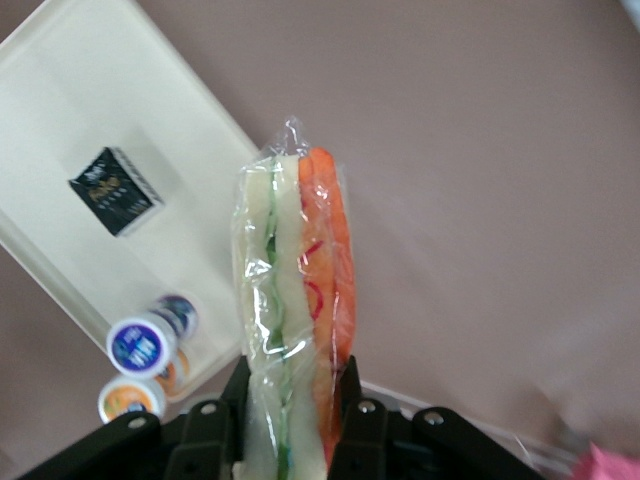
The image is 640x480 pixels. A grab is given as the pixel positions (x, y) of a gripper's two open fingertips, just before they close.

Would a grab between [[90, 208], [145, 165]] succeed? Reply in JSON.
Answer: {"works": true}

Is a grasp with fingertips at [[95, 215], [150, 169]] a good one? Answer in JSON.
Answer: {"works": true}

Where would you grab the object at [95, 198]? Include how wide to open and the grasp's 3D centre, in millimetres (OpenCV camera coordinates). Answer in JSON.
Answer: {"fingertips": [[100, 230], [168, 181]], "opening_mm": 90, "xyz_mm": [-196, -35, 394]}

